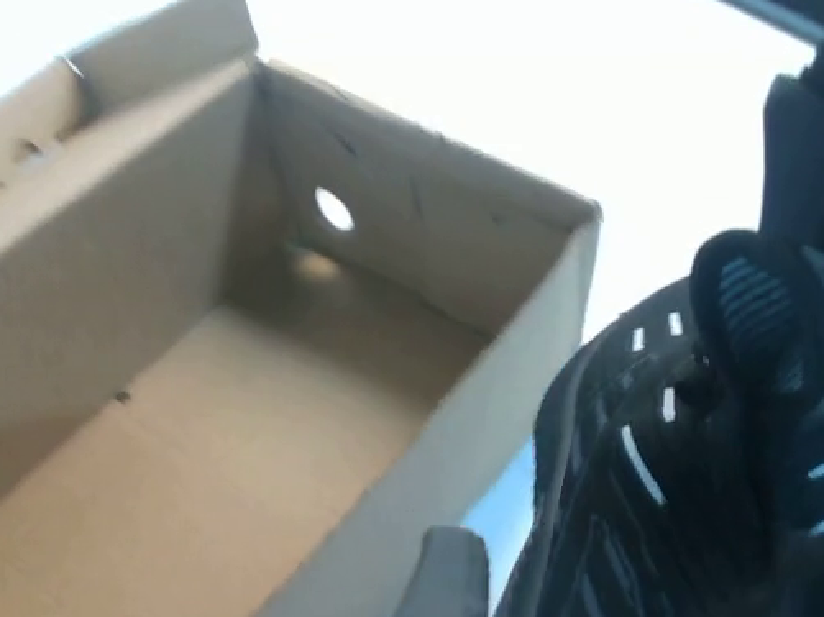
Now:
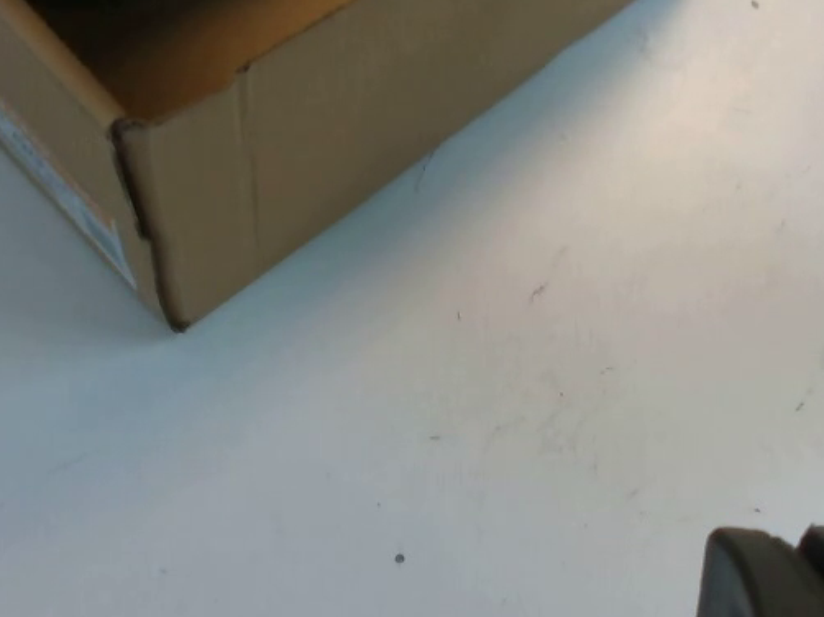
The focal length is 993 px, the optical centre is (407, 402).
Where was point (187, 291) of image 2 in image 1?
out of view
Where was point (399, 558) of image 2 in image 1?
out of view
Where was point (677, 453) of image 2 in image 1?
out of view
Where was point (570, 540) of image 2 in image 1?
out of view
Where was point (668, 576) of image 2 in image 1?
out of view
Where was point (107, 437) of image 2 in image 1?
out of view
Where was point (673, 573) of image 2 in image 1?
out of view
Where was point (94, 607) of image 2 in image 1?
out of view
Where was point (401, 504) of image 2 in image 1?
out of view
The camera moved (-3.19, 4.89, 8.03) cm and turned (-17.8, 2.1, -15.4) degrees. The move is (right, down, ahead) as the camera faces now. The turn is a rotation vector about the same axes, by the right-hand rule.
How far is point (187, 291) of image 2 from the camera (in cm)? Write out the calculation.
Same point in image 1: out of view, so can't triangulate
Depth ≈ 36.2 cm
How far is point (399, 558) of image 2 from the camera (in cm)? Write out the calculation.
Same point in image 1: out of view, so can't triangulate
Depth ≈ 37.0 cm
